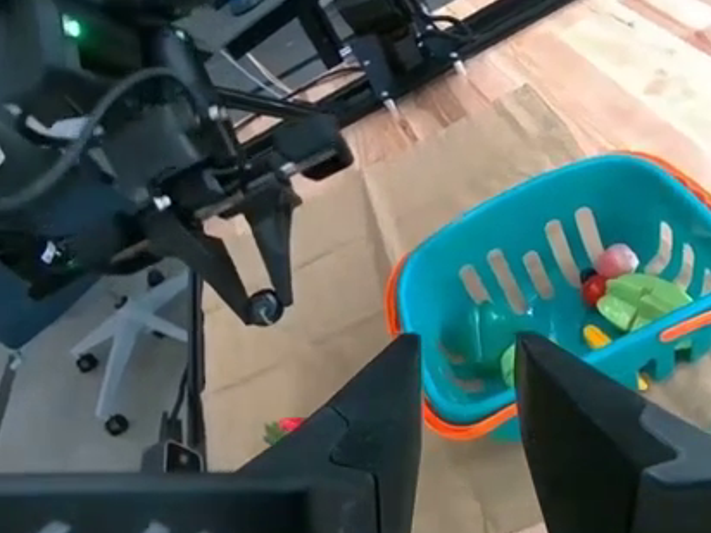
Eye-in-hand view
Operator: On which side should I place a label so it sits over the basket at (620, 197), right or left?
Robot: right
Operator: If a hand at the photo's centre reaches for the basket at (620, 197), does it go left or right?
Robot: right
Operator: Is the small red tomato at (592, 290) in the direction the gripper goes when it moves right in the camera image?
Robot: yes
Operator: In standard image coordinates, is the x value of the small red tomato at (592, 290) less than half the image width?
Robot: no
